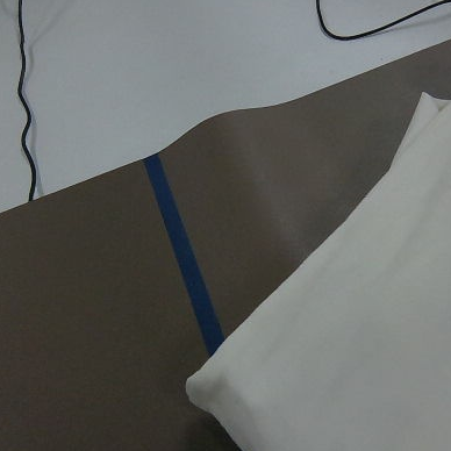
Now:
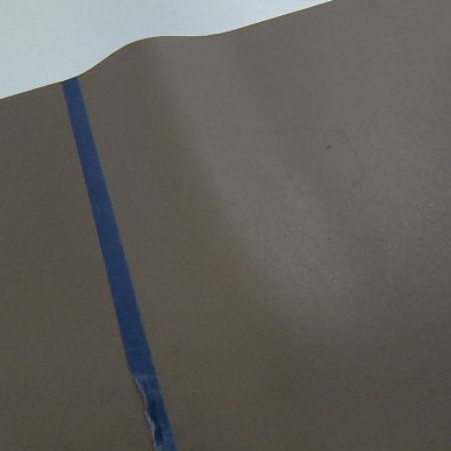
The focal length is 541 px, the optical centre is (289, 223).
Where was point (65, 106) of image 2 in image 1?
[150, 184]
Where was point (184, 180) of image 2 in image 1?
[270, 256]
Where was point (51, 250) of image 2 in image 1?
[153, 332]
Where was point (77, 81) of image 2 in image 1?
[158, 158]
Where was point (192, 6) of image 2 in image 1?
[244, 57]
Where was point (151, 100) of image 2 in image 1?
[230, 175]
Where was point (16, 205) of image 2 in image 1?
[115, 287]
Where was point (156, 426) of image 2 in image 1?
out of view
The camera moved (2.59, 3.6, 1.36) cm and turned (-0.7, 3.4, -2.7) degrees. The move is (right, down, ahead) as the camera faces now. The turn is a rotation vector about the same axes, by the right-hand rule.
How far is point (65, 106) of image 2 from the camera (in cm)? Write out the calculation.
Match in image 1: (150, 184)
Lens distortion: small
Corrected for the turn = (150, 184) rotated by (0.7, -3.4, 2.7) degrees = (117, 169)
Disparity in y = 169 - 106 = 63 px
Pixels from centre = 169 - 223 = -54 px
Depth = (focal length * move down - pixels from centre * move ahead) / disparity = (541 * 3.6 - (-54) * 1.36) / 63 = (1947.6 - (-73.44)) / 63 = 2021.04 / 63 = 32.1 cm
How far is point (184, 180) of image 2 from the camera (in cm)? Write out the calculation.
Match in image 1: (270, 256)
Lens distortion: small
Corrected for the turn = (270, 256) rotated by (0.7, -3.4, 2.7) degrees = (236, 248)
Disparity in y = 248 - 180 = 68 px
Pixels from centre = 248 - 223 = 25 px
Depth = (focal length * move down - pixels from centre * move ahead) / disparity = (541 * 3.6 - 25 * 1.36) / 68 = (1947.6 - 34) / 68 = 1913.6 / 68 = 28.1 cm
